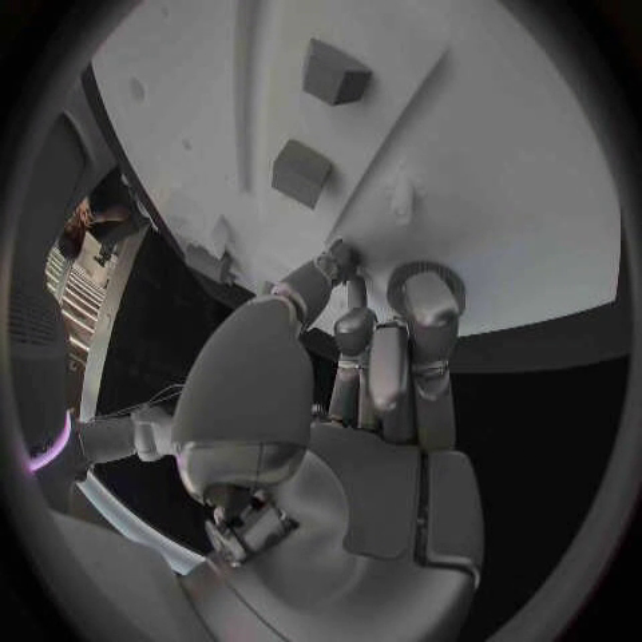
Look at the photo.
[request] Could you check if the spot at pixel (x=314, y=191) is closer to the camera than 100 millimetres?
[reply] yes
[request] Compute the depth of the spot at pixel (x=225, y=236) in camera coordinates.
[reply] approximately 169 millimetres
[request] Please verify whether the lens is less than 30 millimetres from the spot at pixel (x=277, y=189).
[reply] no
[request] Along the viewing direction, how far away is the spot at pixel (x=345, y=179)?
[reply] approximately 77 millimetres
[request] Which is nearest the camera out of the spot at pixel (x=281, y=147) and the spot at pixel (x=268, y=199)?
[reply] the spot at pixel (x=281, y=147)
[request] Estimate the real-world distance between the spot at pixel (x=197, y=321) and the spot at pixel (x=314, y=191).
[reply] approximately 1493 millimetres
